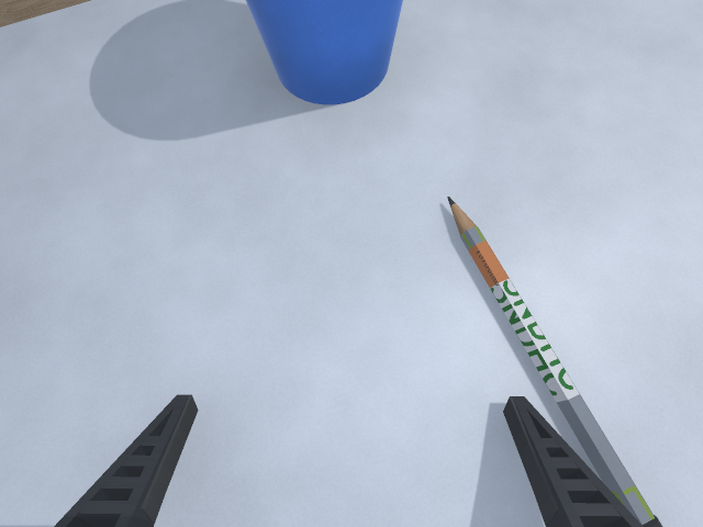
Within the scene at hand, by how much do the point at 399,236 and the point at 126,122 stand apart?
0.14 m

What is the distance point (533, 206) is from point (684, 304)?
2.54 inches

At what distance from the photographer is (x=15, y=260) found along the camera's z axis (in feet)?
0.49

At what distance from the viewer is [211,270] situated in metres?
0.14

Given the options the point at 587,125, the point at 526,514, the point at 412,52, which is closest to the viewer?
the point at 526,514

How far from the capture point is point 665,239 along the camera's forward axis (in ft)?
0.47

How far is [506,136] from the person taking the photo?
16.3 cm

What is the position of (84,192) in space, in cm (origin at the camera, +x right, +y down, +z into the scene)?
(-12.0, -3.2, 16.0)

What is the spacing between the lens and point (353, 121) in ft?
0.56

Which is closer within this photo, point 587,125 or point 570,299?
point 570,299

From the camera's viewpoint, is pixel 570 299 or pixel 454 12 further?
pixel 454 12

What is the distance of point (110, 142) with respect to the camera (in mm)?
170

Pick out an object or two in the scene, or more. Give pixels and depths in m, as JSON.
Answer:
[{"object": "pencil", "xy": [554, 372], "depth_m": 0.119}]

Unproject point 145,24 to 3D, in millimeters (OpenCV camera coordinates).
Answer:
(-115, -133, 198)

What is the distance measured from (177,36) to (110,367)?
17.4cm

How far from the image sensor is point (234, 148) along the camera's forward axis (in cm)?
16.6

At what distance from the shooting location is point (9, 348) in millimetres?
136

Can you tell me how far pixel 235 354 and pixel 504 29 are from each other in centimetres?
20.9
